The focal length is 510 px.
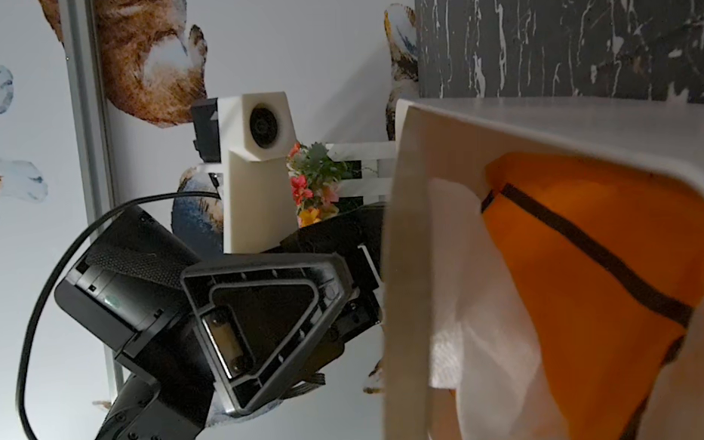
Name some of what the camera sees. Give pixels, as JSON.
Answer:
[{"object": "orange pack", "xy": [587, 283]}]

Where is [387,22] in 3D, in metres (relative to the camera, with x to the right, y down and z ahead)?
(0.054, -0.247, 0.715)

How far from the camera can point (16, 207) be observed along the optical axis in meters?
0.705

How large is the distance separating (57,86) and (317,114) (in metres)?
0.323

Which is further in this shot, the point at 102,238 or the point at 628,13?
the point at 102,238

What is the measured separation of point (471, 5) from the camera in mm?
420

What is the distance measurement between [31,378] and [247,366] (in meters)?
0.604

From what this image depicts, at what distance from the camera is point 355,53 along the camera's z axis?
2.345 ft

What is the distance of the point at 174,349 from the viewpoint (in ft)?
1.113

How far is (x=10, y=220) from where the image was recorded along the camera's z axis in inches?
27.78

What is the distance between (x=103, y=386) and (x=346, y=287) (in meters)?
0.616

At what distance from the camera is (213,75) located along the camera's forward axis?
707mm

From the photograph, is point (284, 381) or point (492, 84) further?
point (492, 84)

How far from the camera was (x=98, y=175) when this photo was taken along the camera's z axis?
2.232 ft

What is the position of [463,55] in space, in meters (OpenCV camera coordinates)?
(0.101, -0.132, 0.450)

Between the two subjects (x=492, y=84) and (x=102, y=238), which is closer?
(x=102, y=238)

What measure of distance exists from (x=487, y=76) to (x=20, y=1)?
1.998 feet

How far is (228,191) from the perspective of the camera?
0.288 m
